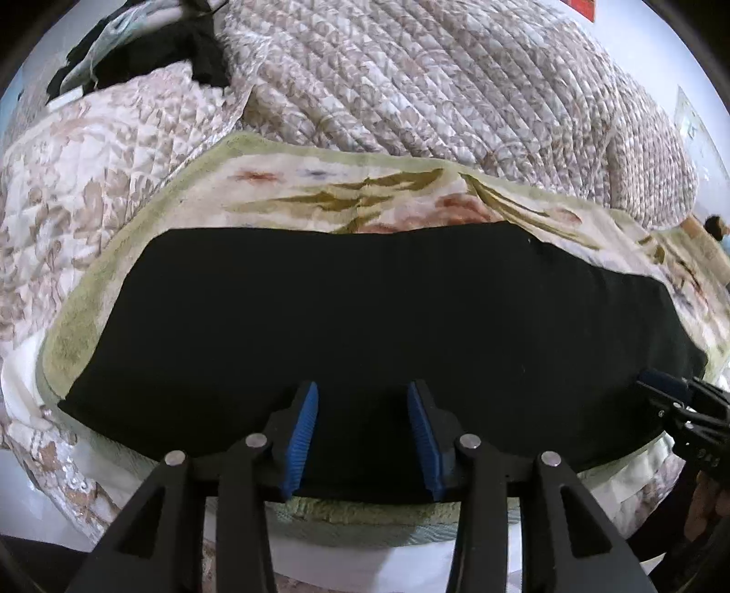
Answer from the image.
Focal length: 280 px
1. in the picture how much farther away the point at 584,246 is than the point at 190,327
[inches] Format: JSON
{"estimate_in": 7}
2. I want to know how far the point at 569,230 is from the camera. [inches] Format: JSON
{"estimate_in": 13}
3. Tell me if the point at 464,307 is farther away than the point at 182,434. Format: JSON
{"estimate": true}
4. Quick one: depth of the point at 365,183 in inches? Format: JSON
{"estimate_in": 12}
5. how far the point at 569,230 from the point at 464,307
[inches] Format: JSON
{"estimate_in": 13}
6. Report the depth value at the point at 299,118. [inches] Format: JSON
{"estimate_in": 15}
